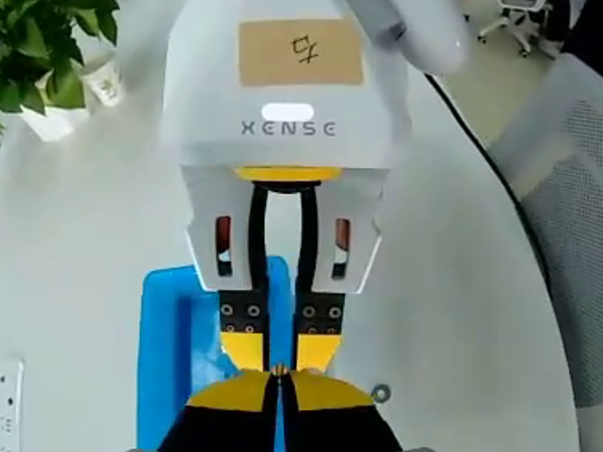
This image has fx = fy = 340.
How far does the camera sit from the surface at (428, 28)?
6.4 cm.
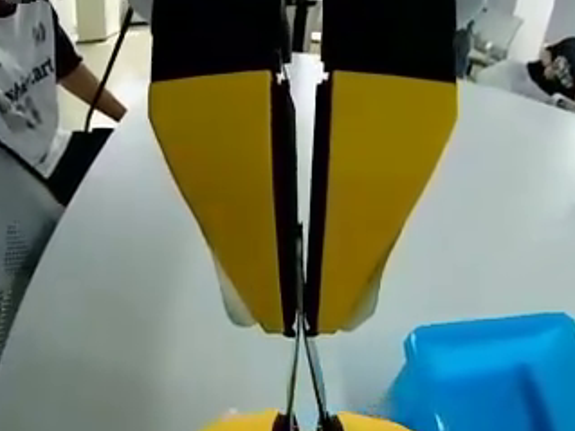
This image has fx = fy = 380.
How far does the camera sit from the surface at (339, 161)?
6.0 cm.
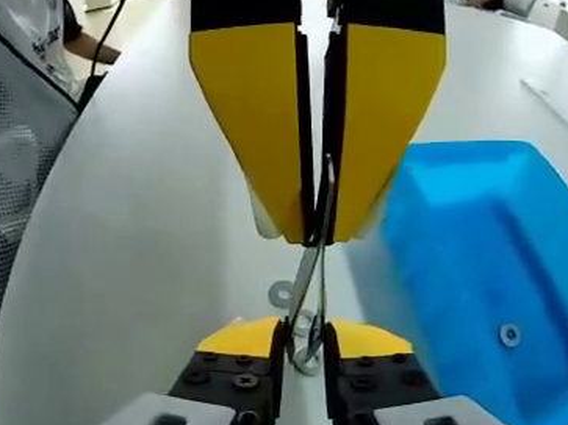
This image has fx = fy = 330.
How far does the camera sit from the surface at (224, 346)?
8.9 cm.
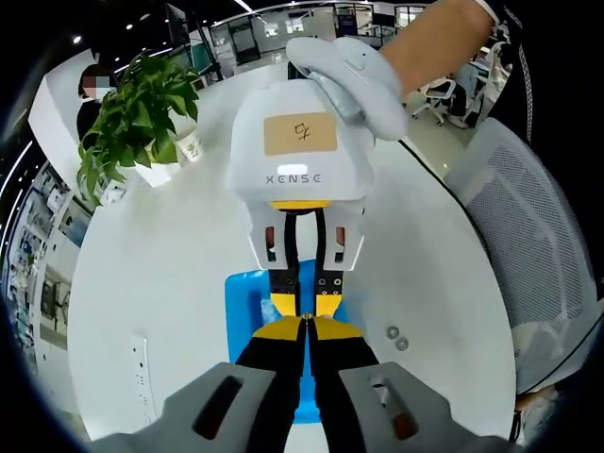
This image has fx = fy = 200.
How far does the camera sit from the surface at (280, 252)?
14.8 cm.
